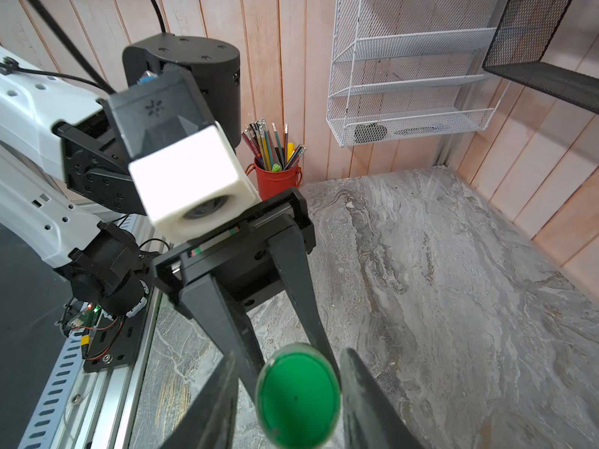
Operator: Depth comparison between the point at (x=55, y=319) and the lid near (x=299, y=396): which is farther?
Robot: The point at (x=55, y=319)
Operator: What's the camera's distance to the point at (x=133, y=119)?
Robot: ~3.1 inches
Operator: For the point at (x=499, y=405) and the point at (x=492, y=30), which is farther from the camera?
Robot: The point at (x=492, y=30)
Operator: From the camera's point of view, which is nearer: the point at (x=133, y=89) or the point at (x=161, y=338)?
Robot: The point at (x=133, y=89)
Operator: Compute the depth of the point at (x=181, y=24) in camera coordinates.
Robot: ~18.3 inches
Operator: Could you tell me how far apart the lid near (x=299, y=396) and the point at (x=133, y=119) really are?
Robot: ~4.2 inches
